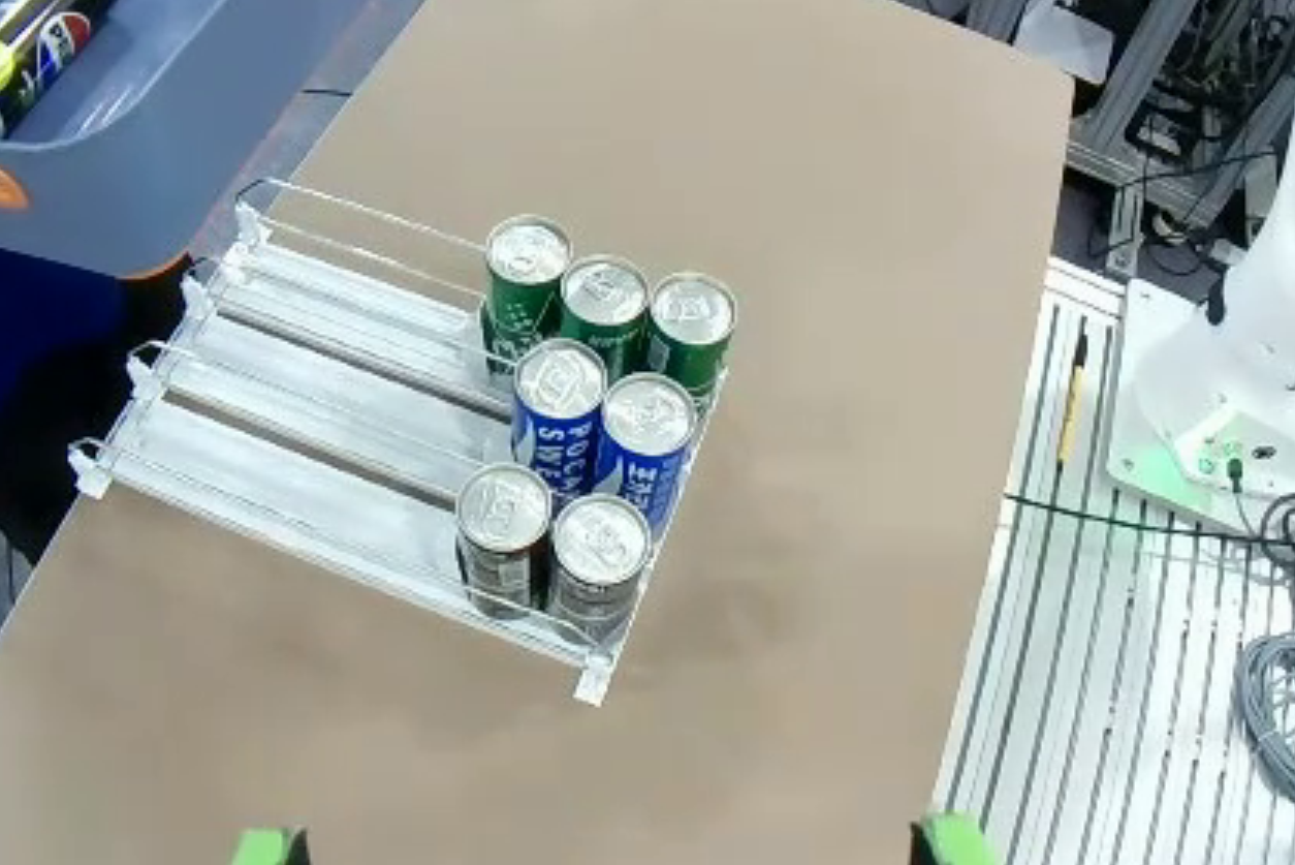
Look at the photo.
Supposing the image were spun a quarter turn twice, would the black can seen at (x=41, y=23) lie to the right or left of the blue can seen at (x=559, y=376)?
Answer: Right.
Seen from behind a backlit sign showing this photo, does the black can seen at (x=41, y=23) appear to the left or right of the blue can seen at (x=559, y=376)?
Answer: Right.
